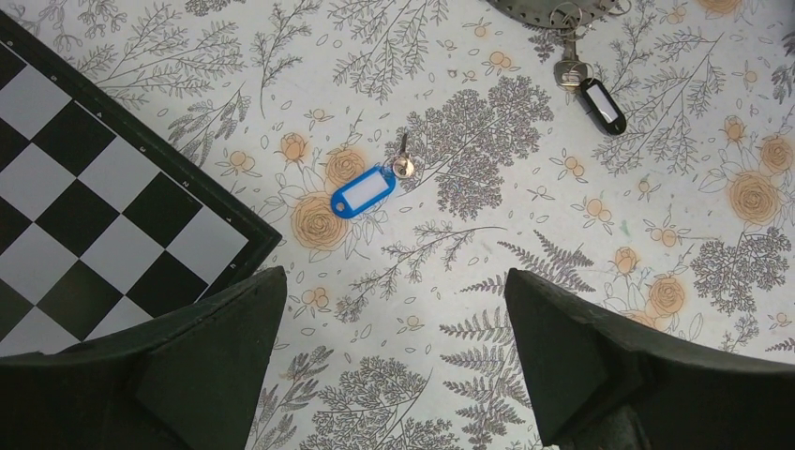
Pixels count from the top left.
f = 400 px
Moving the chequered board at (127, 238) over to the black-tagged key requires a horizontal shift in the frame to the right.
Along the image's vertical axis, the chequered board at (127, 238) is displaced from the black-tagged key in this direction: down.
